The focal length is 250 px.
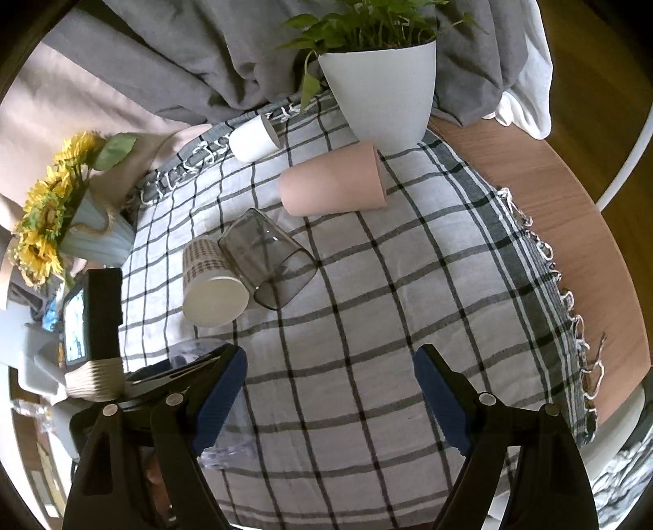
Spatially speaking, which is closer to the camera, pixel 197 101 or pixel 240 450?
pixel 240 450

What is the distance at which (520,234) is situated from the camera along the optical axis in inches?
8.36

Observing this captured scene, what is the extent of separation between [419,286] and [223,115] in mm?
443

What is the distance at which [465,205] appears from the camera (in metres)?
0.246

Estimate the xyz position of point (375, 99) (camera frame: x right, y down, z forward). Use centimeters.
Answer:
(4.9, -19.8, 22.1)

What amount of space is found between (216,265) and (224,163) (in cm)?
25.3

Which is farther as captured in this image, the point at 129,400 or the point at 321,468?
the point at 321,468

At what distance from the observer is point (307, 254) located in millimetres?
265

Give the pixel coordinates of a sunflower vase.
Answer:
[95, 238]

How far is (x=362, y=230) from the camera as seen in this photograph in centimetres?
26.8

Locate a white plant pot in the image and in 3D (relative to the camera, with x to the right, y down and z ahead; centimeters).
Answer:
(384, 87), at (5.6, -20.1, 20.2)

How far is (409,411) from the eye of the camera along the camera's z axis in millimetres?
192

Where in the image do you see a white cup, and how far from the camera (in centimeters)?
[253,140], 31.9 centimeters

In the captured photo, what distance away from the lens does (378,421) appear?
19.6 cm

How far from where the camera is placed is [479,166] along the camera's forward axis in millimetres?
264

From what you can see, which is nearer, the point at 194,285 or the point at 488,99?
the point at 194,285

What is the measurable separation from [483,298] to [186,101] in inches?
20.51

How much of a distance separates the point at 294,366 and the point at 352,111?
30.0cm

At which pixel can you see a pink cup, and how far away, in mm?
[332,185], 235 mm

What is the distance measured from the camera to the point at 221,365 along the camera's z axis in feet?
0.299

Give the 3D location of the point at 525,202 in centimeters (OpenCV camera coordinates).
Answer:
(24.0, -9.5, 23.1)
